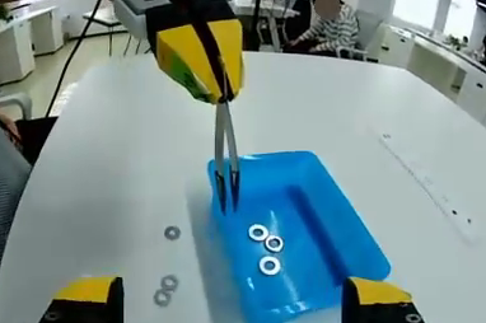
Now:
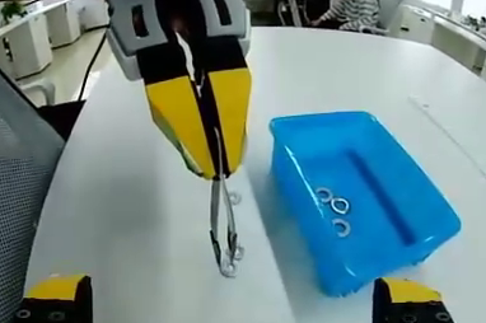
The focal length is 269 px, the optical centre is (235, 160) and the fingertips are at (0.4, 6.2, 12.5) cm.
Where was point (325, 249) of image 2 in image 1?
[244, 290]
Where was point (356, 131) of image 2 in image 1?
[300, 170]
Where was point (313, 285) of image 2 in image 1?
[239, 319]
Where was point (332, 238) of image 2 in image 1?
[259, 276]
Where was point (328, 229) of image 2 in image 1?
[257, 267]
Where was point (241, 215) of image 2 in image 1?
[178, 251]
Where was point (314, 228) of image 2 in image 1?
[238, 268]
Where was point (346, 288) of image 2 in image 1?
out of view
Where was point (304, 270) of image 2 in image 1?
[232, 305]
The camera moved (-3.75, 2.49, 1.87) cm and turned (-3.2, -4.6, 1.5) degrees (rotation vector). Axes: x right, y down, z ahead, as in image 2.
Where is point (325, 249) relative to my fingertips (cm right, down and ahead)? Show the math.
Match in image 1: (244, 290)
Lens distortion: too large to triangulate
Estimated depth ≈ 17.0 cm
Right of the camera ≈ 6.1 cm
Down from the camera ≈ 6.1 cm
Offset = (right, down, depth) - fingertips = (6.1, 6.1, 17.0) - (0.4, 6.2, 12.5) = (5.7, -0.1, 4.5) cm
Between the fingers? no
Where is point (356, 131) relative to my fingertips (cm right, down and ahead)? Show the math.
Match in image 1: (300, 170)
Lens distortion: too large to triangulate
Estimated depth ≈ 27.9 cm
Right of the camera ≈ 13.5 cm
Down from the camera ≈ -3.3 cm
Offset = (right, down, depth) - fingertips = (13.5, -3.3, 27.9) - (0.4, 6.2, 12.5) = (13.1, -9.5, 15.4) cm
Between the fingers? no
